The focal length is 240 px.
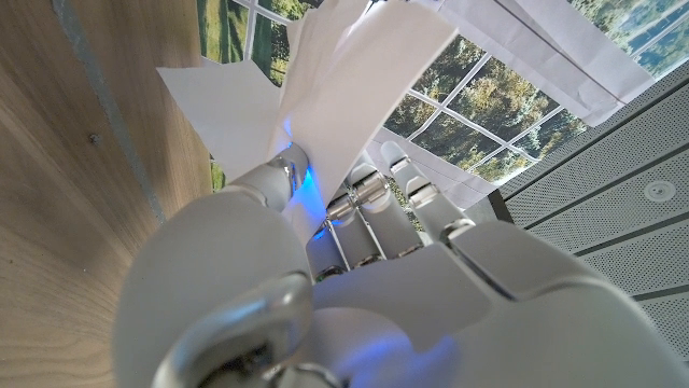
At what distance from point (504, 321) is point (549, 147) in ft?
2.291

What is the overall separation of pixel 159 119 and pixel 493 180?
0.778 meters

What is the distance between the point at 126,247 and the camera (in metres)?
0.304

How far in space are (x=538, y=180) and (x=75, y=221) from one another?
1.712 m

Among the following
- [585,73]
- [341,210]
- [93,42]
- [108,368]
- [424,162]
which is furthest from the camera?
[424,162]

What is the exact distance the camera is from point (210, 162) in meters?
0.661

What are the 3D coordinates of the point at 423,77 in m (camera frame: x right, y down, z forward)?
(0.165, -0.220, 0.469)

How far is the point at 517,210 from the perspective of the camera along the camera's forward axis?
1.386m

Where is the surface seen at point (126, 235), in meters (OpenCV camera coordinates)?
(-0.265, 0.041, 0.299)

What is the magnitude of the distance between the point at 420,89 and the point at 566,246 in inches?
47.09

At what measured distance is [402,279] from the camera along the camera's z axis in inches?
2.66

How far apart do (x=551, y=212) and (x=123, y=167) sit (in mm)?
1634

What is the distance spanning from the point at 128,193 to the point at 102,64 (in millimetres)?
135

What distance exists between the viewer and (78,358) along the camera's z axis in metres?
0.248

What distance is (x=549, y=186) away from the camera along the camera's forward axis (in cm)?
124.7

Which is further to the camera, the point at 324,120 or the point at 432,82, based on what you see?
the point at 432,82

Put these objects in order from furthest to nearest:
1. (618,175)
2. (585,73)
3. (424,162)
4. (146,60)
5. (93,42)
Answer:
1. (618,175)
2. (424,162)
3. (585,73)
4. (146,60)
5. (93,42)

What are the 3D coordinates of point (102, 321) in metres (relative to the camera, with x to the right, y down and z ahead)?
(-0.277, 0.132, 0.281)

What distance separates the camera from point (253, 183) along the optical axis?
8.3 cm

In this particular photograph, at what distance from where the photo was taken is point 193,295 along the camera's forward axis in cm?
4.7

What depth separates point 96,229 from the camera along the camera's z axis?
0.786ft

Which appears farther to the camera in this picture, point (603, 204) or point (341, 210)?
point (603, 204)

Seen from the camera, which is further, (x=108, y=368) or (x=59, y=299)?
(x=108, y=368)
